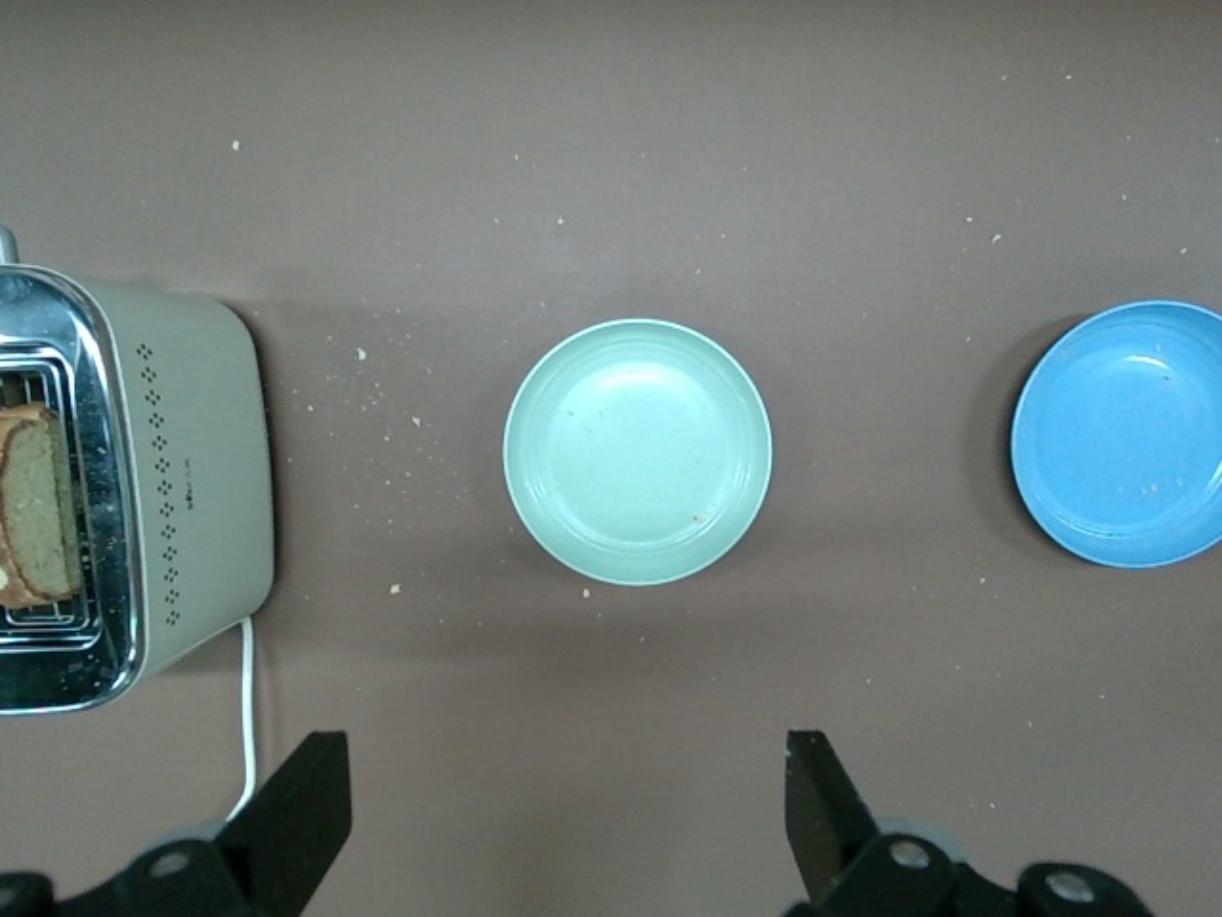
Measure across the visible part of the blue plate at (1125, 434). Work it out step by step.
Actual size: about 19.2 cm
Opposite edges: (1116, 308), (1116, 566)
Apparent size = 566 - 308 = 258 px
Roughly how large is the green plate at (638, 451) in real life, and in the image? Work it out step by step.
Actual size: about 20.0 cm
Opposite edges: (503, 452), (772, 452)
Apparent size = 772 - 503 = 269 px
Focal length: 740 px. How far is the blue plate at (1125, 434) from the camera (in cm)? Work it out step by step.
Depth = focal length * actual size / apparent size = 740 * 19.2 / 258 = 55.1 cm
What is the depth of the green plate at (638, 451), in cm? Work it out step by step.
Depth = focal length * actual size / apparent size = 740 * 20.0 / 269 = 55.0 cm
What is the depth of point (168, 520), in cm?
43.4
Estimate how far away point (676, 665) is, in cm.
59.2
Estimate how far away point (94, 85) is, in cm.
54.2
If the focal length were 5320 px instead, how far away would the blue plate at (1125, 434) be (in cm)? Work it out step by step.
Depth = focal length * actual size / apparent size = 5320 * 19.2 / 258 = 395.9 cm
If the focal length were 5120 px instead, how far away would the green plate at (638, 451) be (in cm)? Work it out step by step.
Depth = focal length * actual size / apparent size = 5120 * 20.0 / 269 = 380.7 cm
